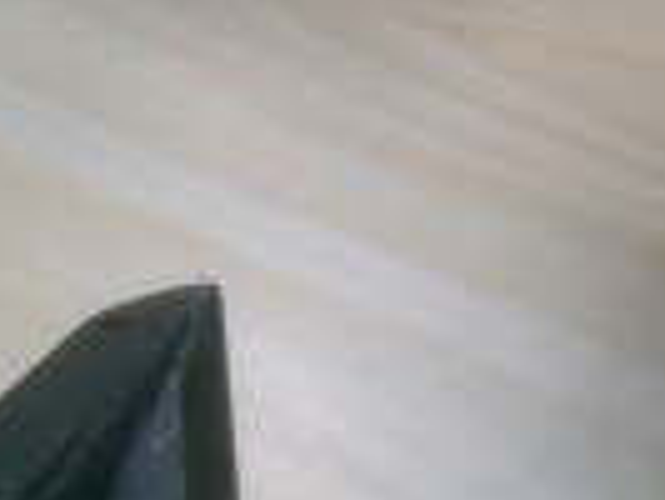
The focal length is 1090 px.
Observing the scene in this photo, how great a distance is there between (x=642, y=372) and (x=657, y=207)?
0.03 m

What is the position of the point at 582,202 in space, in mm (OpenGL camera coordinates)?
(41, 8, -175)

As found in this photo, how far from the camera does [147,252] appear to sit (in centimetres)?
19.4

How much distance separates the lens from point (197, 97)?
0.715ft

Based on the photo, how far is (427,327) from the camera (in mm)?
167

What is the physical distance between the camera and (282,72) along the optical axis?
0.709 feet

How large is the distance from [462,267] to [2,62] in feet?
0.39

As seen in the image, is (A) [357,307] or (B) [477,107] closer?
(A) [357,307]

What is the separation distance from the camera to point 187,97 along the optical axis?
0.717ft

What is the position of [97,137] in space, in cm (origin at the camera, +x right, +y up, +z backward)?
(-4.3, 2.1, -21.7)

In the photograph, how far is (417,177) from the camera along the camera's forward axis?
0.619 feet

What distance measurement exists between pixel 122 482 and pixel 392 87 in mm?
139

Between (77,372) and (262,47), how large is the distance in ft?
0.49

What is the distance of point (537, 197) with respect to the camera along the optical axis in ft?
0.58

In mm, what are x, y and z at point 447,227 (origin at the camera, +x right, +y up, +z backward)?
(19, 4, -179)

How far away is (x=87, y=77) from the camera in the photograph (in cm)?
23.0

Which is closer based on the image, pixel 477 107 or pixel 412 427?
pixel 412 427

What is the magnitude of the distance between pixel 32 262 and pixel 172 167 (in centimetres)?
2.9

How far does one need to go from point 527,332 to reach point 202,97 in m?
0.09

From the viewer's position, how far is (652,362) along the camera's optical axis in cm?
15.2
